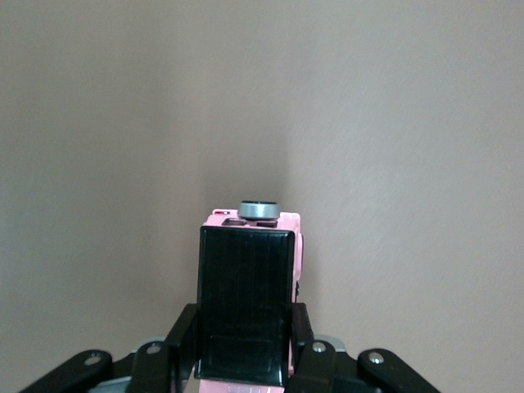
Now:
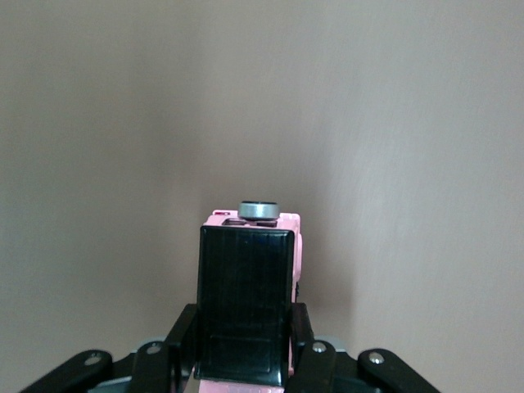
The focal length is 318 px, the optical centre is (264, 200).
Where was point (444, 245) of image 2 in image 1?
[410, 154]
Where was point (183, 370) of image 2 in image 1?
on the gripper
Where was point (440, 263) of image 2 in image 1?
[408, 168]
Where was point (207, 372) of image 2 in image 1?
moved
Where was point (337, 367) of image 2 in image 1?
on the gripper
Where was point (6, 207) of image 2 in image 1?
[35, 151]
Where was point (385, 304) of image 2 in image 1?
[366, 206]
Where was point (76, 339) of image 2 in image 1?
[104, 262]
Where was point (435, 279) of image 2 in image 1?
[405, 182]
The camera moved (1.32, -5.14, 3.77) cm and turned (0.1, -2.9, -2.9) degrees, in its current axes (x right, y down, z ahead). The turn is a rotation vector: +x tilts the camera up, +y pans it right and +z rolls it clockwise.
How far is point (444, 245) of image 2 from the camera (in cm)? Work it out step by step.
Match in image 1: (410, 154)
Lens distortion: small
Without the rotation = (410, 154) rotated by (-0.1, 2.9, 2.9) degrees = (432, 161)
Disparity in y = 161 - 245 = -84 px
Pixels from centre = 161 - 200 = -39 px
Depth = (focal length · move down - pixels from centre · move ahead) / disparity = (318 · (-5.14) - (-39) · 3.77) / (-84) = (-1634.52 - (-147.03)) / (-84) = -1487.49 / (-84) = 17.7 cm
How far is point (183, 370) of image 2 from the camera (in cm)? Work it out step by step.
Match in image 1: it moves with the camera, so can't triangulate
Estimated depth ≈ 12.8 cm
